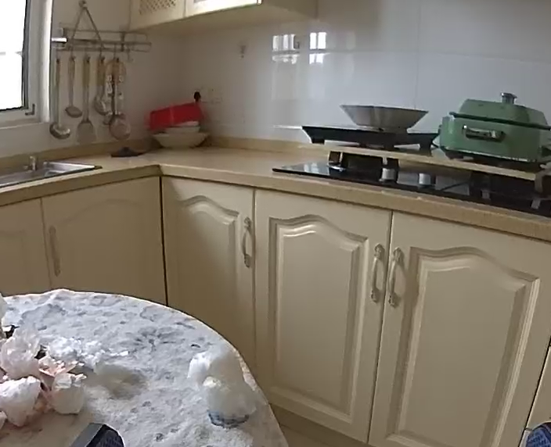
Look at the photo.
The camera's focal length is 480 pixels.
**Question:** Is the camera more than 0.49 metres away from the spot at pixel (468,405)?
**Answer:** Yes.

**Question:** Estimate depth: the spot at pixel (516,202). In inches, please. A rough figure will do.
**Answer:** 41 inches.

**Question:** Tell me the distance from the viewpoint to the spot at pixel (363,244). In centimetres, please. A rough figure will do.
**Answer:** 113 centimetres.

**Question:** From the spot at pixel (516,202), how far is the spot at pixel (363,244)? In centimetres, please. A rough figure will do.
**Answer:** 38 centimetres.

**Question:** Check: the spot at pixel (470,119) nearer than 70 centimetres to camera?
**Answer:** No.

